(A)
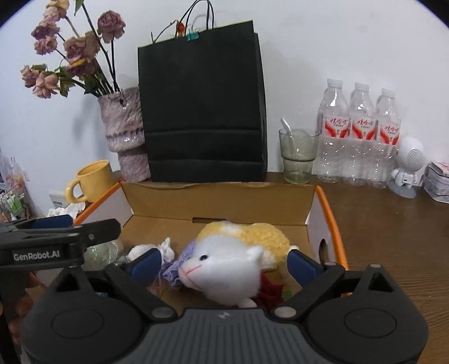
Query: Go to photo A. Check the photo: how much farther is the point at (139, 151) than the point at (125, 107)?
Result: 7.9 cm
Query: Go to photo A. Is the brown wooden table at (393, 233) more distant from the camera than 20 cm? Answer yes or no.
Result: Yes
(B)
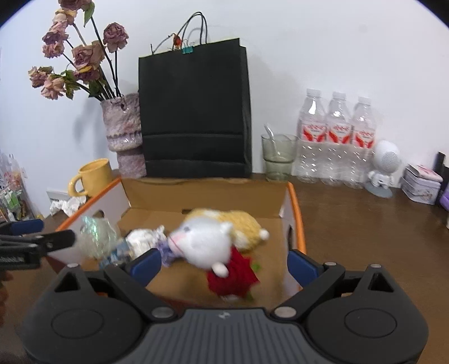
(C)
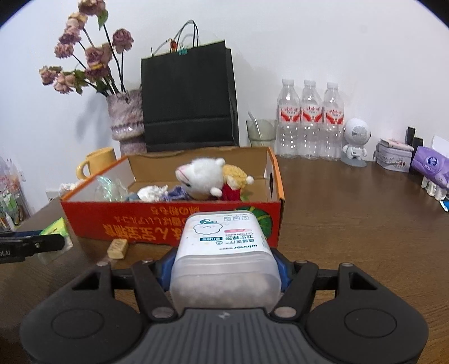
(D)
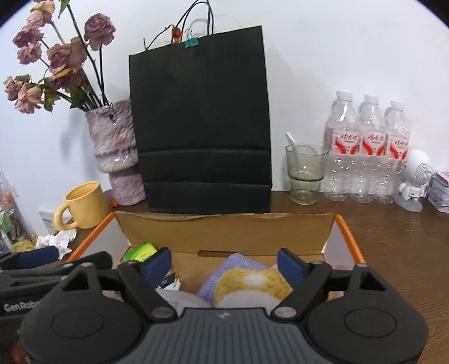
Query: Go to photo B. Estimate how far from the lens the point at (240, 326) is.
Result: 5.0 cm
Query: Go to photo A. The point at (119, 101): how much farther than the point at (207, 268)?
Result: 24.4 cm
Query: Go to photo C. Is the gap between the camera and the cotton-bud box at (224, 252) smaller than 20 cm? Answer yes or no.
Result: Yes
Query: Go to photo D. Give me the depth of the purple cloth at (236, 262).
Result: 27.2 cm
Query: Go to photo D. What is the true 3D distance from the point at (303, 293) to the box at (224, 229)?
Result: 21.4 cm
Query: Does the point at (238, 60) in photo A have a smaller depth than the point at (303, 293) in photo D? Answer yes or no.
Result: No
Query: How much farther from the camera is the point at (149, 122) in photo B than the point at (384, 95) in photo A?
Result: 14.7 cm
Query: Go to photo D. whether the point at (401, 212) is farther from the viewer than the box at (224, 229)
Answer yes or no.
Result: Yes
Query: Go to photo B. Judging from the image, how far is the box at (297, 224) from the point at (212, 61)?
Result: 34.5 cm
